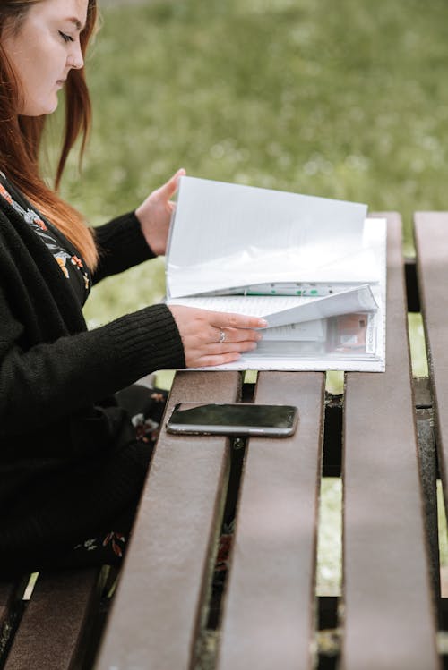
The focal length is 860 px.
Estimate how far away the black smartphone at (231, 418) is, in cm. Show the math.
Edges: (168, 419), (298, 422)
True span across the view ≈ 19.2 cm
Apparent span = √((298 − 168)² + (422 − 419)²) = 130 px
Distance from the camera = focal length × true span ÷ apparent span = 860 × 19.2 ÷ 130 = 127.0 cm
